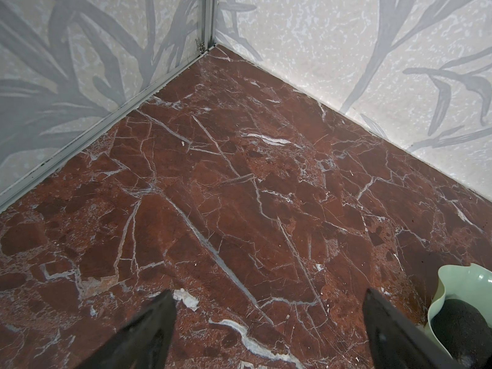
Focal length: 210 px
the bowl @ (491, 297) forward separation from the fingertips along the gripper's axis: 5.7 inches
lateral gap from the gripper to the bowl @ (491, 297): Right: 13.6 inches
